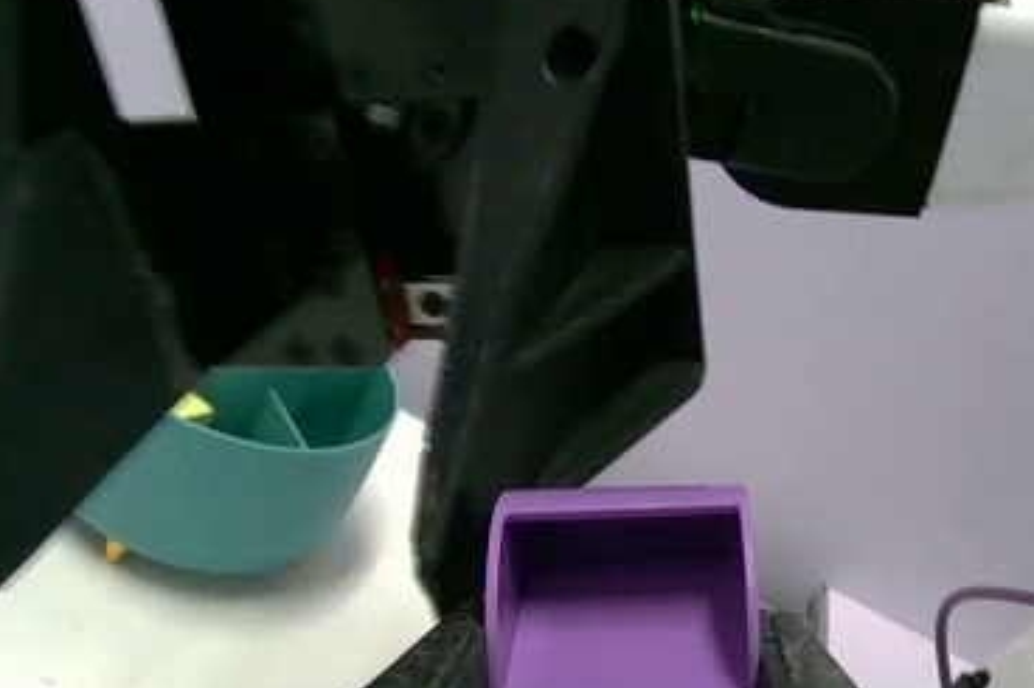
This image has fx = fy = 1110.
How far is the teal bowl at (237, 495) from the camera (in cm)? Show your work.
Real span ≈ 7.7 cm
Edge pixels: (208, 419), (327, 538)
Span in pixels = sqrt((327 - 208)^2 + (538 - 419)^2) = 168 px
Distance = focal length * real span / span in pixels = 1110 * 7.7 / 168 = 50.9 cm
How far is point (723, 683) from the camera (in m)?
0.131
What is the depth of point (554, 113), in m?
0.155
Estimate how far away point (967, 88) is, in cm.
27.3
